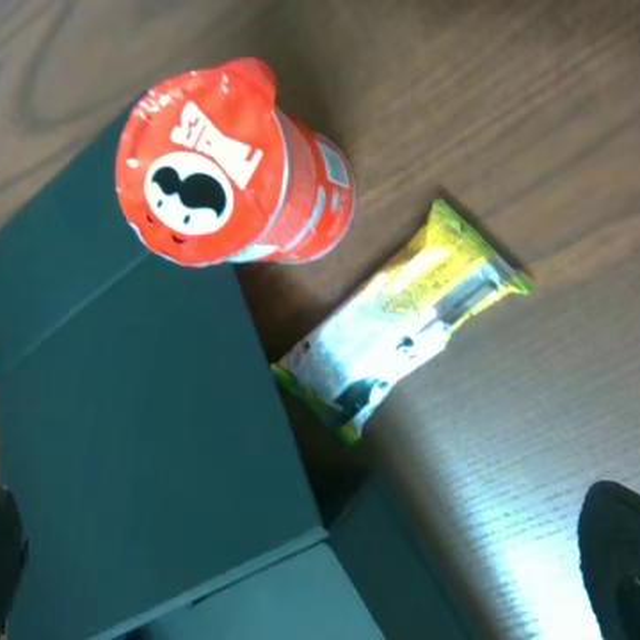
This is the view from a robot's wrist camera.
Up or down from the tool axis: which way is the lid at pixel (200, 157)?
up
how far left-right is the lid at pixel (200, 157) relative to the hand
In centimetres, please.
left by 3.4
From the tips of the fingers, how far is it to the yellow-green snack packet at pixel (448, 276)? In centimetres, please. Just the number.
18.2
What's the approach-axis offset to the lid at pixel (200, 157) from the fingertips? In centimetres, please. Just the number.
14.5
